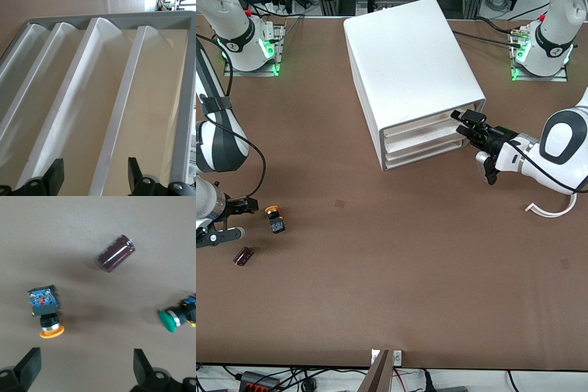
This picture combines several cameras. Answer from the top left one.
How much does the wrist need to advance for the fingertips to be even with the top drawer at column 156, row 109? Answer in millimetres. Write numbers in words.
Forty-five millimetres.
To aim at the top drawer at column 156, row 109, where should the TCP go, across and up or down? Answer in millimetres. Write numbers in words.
Right by seventy-two millimetres, up by fifty-one millimetres.
